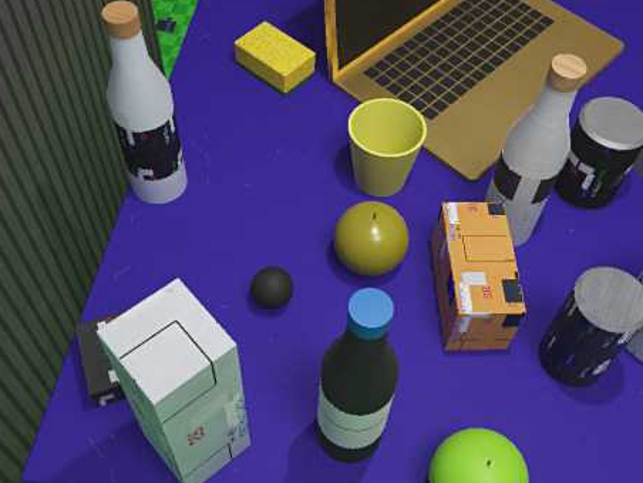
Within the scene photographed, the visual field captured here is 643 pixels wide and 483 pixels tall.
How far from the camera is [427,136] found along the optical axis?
0.88 metres

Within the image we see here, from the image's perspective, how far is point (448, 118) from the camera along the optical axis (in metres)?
0.89

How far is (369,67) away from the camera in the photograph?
36.97 inches

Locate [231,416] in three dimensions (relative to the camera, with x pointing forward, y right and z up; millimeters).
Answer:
(593, -71, -139)

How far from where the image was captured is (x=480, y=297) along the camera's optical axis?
2.238ft

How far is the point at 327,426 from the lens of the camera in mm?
618

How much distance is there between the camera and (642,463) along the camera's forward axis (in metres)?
0.67

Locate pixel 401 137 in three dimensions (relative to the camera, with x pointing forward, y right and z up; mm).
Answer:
(835, 90, 116)

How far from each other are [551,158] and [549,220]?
6.07 inches

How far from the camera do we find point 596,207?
0.83 metres

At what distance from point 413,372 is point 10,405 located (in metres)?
0.54

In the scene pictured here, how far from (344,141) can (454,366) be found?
0.31 meters

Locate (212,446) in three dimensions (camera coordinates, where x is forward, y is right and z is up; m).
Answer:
(0.610, -0.089, -0.167)

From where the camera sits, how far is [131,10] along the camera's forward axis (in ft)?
2.14

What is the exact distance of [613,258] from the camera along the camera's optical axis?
2.630ft
